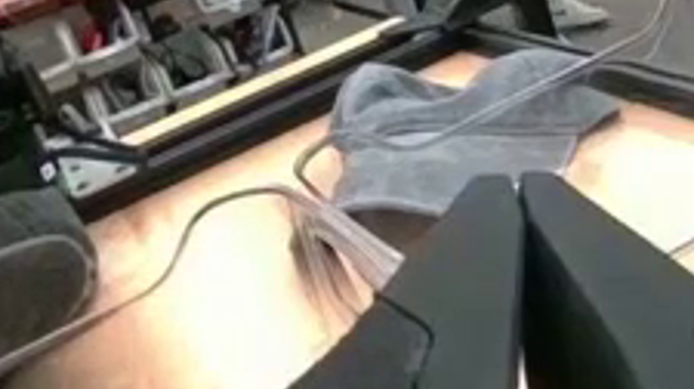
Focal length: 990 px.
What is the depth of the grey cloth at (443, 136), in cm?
62.0
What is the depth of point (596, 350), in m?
0.070
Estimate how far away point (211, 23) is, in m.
2.598
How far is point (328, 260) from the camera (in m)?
0.550
